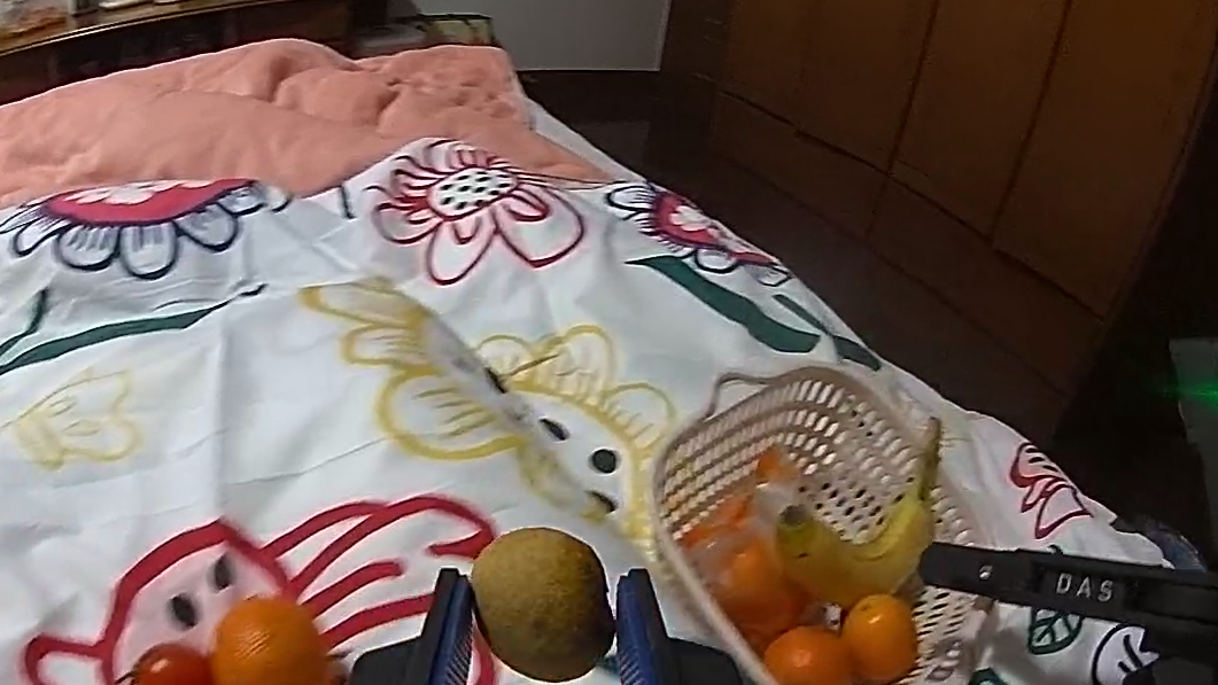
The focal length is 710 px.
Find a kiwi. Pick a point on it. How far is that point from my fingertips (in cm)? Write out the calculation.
Where the fingertips would meet: at (537, 602), depth ≈ 13.1 cm
Kiwi: at (544, 606), depth ≈ 11.7 cm
Ahead = object depth - fingertip depth = 11.7 - 13.1 = -1.4 cm
Right of the fingertips ≈ 0.1 cm
Down from the fingertips ≈ -0.3 cm
Straight-line distance = √(ahead² + right² + down²) = √((-1.4)² + 0.1² + (-0.3)²) = 1.4 cm
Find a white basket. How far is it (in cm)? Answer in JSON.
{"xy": [789, 411], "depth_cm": 35.9}
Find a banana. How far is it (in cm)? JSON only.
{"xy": [873, 569], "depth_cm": 30.0}
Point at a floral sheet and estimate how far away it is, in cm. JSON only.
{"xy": [88, 376], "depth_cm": 27.2}
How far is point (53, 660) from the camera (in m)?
0.18
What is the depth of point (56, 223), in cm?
38.6
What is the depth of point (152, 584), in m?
0.21
